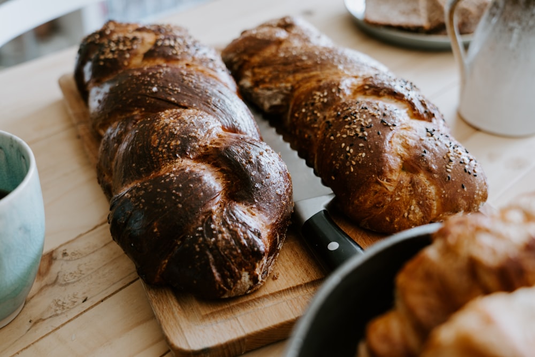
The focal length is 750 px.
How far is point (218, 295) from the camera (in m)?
0.545
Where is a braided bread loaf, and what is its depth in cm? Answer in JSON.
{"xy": [182, 160], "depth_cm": 57.8}
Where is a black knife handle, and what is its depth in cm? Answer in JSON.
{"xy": [328, 240], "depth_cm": 57.5}
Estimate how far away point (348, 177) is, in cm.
61.4
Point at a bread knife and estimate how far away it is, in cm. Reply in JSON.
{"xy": [312, 205], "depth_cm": 60.9}
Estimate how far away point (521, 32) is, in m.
0.695
